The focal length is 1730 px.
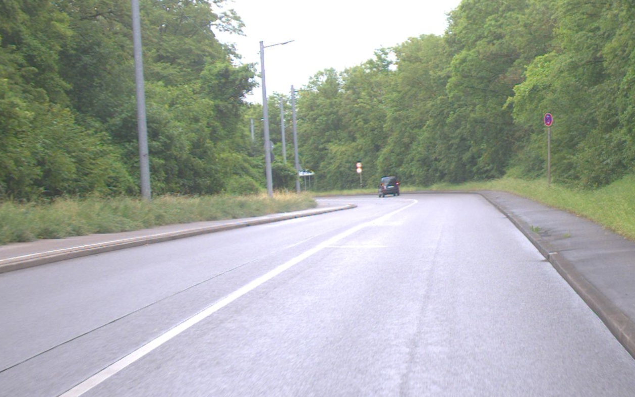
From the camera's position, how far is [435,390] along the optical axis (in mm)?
11112

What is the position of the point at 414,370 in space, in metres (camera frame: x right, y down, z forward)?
(0.68, 1.20, 12.19)

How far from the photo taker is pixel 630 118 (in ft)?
214

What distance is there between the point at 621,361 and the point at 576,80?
61.1 meters

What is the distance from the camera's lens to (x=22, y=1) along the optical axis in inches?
2339

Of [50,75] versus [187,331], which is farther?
[50,75]

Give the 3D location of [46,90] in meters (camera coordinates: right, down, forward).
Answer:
(-9.30, -3.68, 59.42)

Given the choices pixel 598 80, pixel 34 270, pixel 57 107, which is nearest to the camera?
pixel 34 270

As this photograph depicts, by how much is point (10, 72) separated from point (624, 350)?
4273 cm

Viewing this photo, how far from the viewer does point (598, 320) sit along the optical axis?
51.2ft

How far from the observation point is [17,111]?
48.2 m

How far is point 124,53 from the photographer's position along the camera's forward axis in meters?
71.4

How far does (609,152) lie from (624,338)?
51.5 meters

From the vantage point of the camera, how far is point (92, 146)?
60058 millimetres

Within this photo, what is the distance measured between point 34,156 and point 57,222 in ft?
43.5

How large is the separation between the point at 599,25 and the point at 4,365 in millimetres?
56012

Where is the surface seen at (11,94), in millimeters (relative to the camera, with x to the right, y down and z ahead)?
(-8747, -2949, 49660)

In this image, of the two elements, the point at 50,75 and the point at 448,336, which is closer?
the point at 448,336

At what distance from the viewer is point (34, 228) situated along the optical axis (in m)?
35.3

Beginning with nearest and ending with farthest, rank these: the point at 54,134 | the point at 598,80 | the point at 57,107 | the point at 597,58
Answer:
the point at 54,134 → the point at 57,107 → the point at 597,58 → the point at 598,80

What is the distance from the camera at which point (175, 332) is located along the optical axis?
15015mm

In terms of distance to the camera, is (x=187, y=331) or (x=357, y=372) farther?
(x=187, y=331)

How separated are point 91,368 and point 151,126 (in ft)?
186
